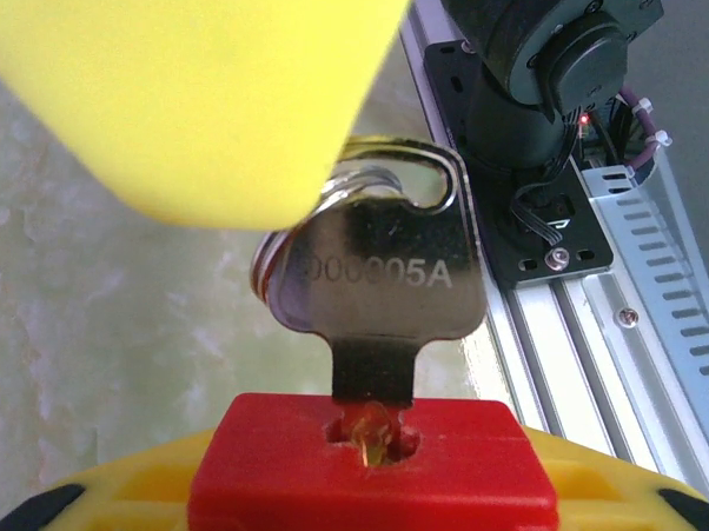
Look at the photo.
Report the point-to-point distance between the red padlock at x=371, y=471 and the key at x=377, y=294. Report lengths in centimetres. Looks like 2.2 centimetres.
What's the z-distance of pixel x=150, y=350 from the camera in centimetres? Pixel x=150, y=350 sits about 25.8 centimetres away.
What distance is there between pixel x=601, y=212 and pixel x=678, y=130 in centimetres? Best guess: 10.9 centimetres.
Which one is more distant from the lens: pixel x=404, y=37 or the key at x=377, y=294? It would be pixel x=404, y=37.
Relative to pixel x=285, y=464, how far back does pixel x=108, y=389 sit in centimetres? Pixel x=108, y=389 sits 19.5 centimetres further back.
